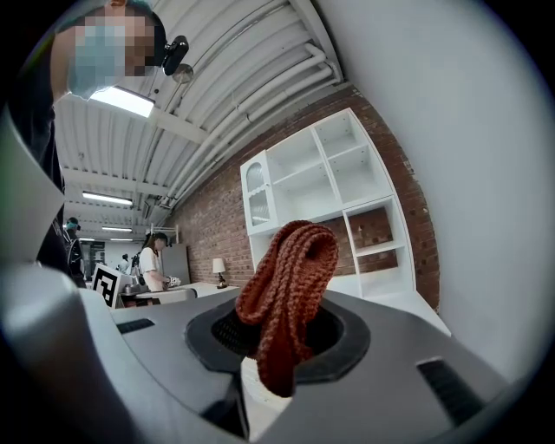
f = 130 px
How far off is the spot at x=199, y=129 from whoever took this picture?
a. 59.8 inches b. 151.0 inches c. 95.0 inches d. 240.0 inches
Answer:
a
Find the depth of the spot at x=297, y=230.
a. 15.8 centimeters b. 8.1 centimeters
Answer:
b
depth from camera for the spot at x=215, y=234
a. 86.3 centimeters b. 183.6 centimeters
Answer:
b
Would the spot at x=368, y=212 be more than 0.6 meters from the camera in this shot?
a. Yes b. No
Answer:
a
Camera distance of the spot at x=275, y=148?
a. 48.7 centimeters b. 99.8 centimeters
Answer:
b
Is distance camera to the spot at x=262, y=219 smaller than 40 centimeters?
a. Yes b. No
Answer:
b
